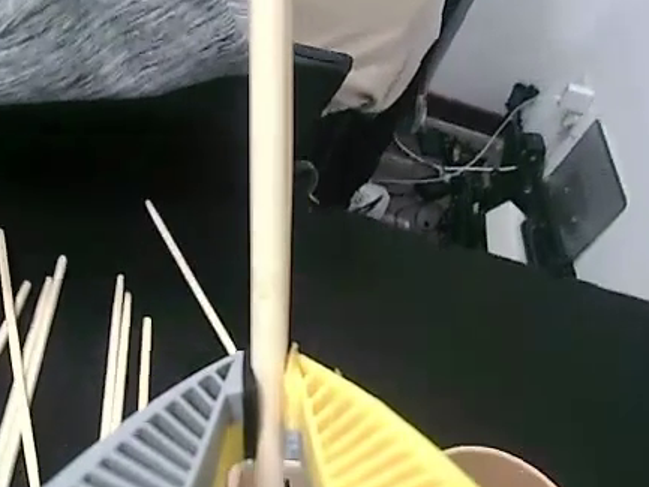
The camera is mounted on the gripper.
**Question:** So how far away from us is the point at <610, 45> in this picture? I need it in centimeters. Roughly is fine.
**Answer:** Roughly 123 centimeters.

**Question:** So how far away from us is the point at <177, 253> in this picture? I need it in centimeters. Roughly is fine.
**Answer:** Roughly 51 centimeters.

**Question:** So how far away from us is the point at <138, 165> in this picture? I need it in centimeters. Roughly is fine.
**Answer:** Roughly 57 centimeters.

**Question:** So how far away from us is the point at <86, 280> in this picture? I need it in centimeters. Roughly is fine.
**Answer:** Roughly 48 centimeters.

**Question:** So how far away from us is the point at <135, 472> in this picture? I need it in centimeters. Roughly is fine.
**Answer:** Roughly 9 centimeters.

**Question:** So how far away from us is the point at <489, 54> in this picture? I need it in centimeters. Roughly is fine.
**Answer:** Roughly 145 centimeters.

